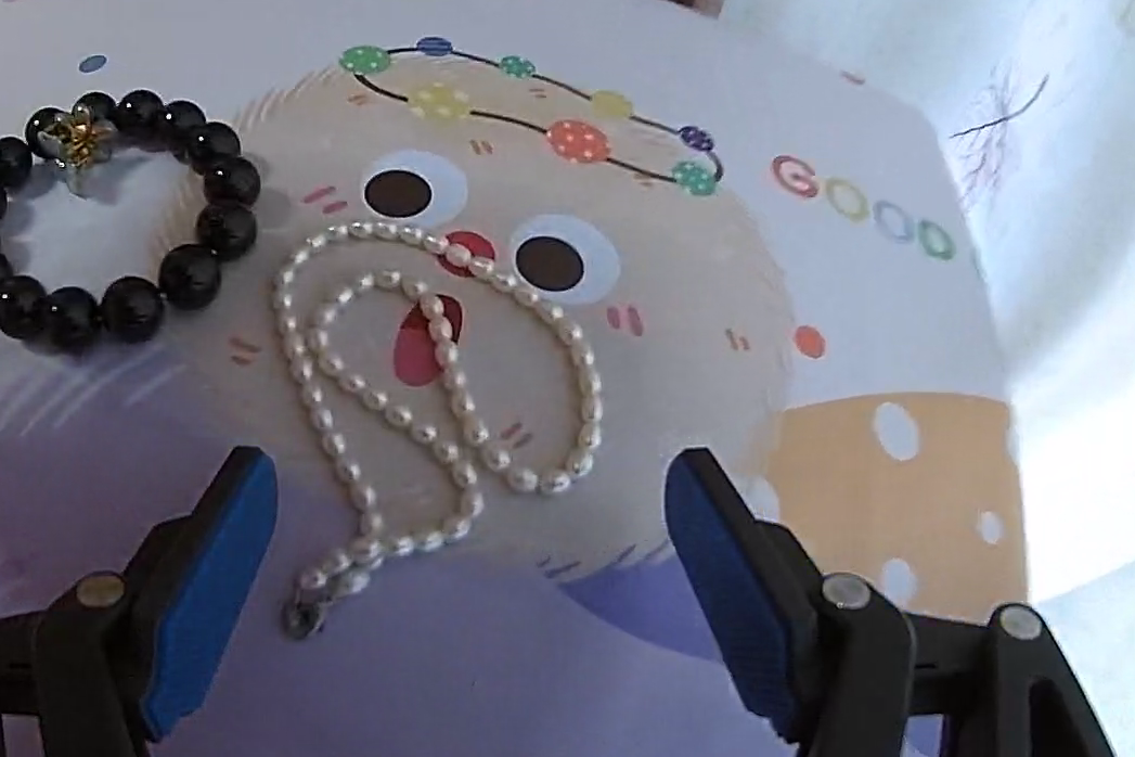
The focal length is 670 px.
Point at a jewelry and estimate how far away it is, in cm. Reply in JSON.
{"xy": [314, 363], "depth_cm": 14.6}
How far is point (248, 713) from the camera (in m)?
0.099
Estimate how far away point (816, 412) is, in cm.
15.5
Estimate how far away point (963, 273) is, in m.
0.199
